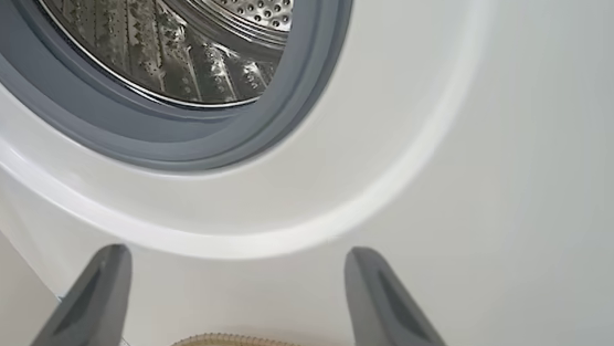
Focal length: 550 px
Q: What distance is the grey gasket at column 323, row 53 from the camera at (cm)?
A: The z-distance from the camera to the grey gasket at column 323, row 53 is 31.6 centimeters.
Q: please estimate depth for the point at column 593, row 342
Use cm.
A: The depth of the point at column 593, row 342 is 37.1 centimeters.
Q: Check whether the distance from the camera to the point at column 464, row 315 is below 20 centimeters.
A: No.
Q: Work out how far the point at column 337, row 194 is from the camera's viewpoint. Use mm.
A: Seen from the camera, the point at column 337, row 194 lies at a depth of 386 millimeters.
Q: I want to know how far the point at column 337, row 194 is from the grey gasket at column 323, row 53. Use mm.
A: The point at column 337, row 194 and the grey gasket at column 323, row 53 sit about 109 millimeters from each other.
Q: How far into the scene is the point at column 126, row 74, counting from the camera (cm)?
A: The point at column 126, row 74 lies at roughly 47.2 centimeters from the camera.
